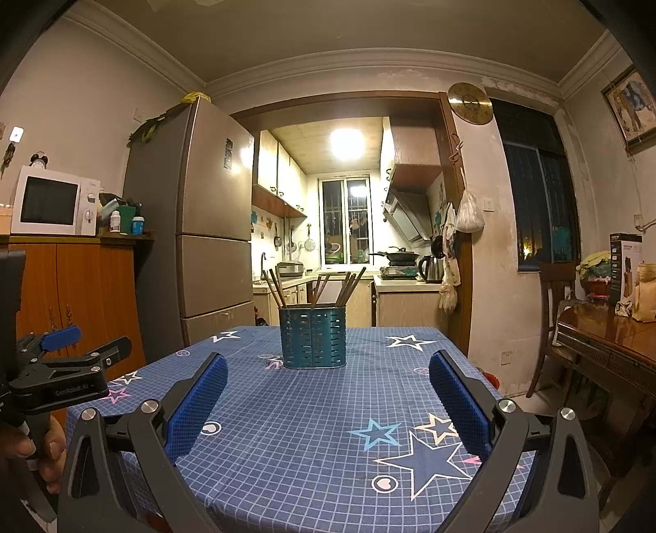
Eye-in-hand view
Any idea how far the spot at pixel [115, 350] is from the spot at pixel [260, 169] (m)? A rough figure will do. 2.2
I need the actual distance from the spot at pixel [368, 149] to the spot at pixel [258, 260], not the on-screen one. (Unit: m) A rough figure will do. 1.9
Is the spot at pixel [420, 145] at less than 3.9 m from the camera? Yes.
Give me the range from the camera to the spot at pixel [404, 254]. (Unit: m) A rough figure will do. 2.3
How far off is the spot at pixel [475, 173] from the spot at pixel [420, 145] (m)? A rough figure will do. 0.5
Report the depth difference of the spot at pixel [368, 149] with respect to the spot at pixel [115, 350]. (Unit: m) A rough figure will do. 2.6
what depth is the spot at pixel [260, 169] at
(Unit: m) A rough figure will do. 2.0
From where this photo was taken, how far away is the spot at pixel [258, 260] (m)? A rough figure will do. 2.9
